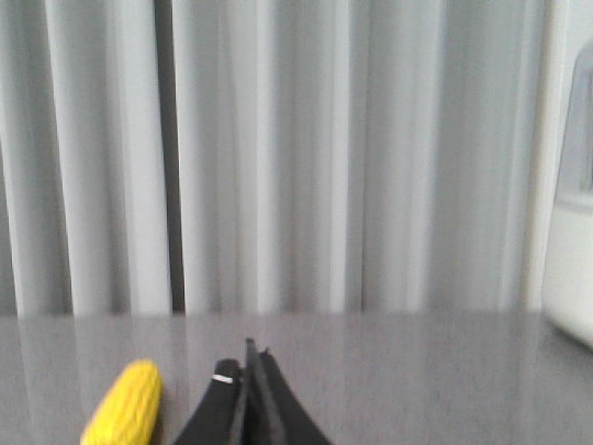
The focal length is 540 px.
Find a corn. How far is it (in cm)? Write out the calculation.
Location: (115, 436)
Edges: (94, 415), (152, 431)
Span in pixels = sqrt((152 - 94)**2 + (431 - 415)**2) = 60 px
Physical span ~ 4.8 cm
Depth = focal length * physical span / span in pixels = 540 * 4.8 / 60 = 43.2 cm
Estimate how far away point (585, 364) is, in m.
0.609
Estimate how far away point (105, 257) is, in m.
0.838
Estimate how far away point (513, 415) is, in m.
0.501
